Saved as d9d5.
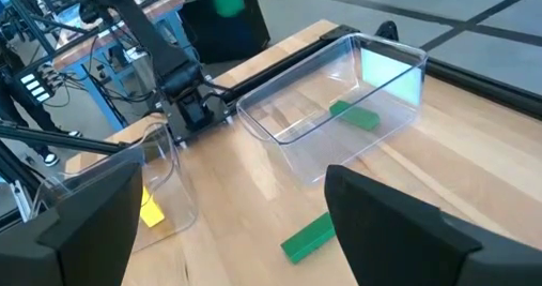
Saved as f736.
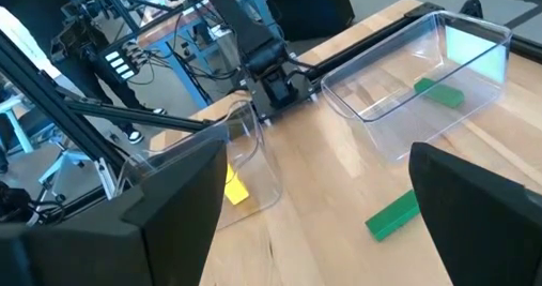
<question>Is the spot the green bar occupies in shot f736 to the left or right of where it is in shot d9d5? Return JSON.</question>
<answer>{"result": "right"}</answer>
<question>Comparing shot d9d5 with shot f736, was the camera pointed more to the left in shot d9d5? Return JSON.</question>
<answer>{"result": "no"}</answer>
